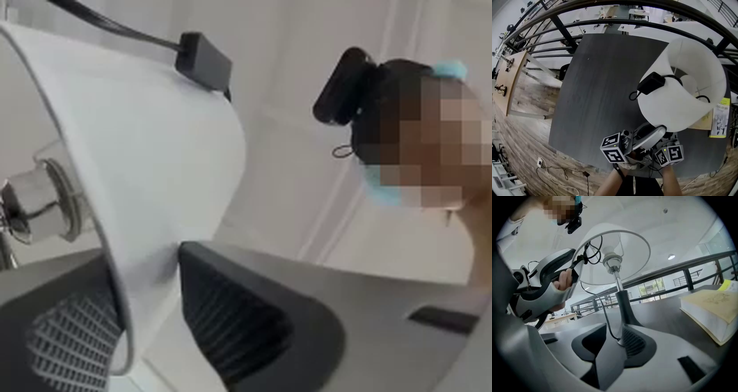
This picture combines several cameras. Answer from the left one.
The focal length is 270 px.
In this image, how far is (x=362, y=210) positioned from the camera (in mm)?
2617

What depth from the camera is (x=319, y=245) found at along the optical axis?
294.7 cm

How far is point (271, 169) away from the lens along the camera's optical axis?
2.860m

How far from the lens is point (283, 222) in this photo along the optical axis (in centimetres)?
302.6

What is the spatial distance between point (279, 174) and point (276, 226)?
1.903ft

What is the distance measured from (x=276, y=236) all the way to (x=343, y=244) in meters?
0.695

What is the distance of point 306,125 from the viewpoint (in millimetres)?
2549

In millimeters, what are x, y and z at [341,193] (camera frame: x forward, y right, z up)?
(2649, 879, -4)

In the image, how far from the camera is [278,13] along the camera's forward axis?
2222mm

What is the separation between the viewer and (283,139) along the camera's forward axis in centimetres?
269.2

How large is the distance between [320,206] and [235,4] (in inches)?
84.65

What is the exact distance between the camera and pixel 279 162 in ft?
9.169

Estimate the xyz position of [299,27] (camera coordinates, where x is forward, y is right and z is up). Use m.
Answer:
(2.218, 0.580, 1.450)

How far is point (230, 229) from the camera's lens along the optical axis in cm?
337.7

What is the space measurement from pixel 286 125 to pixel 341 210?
37.07 inches

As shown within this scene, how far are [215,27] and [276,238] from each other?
2356 millimetres

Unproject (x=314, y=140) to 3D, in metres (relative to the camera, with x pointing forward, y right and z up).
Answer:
(2.572, 0.647, 0.479)
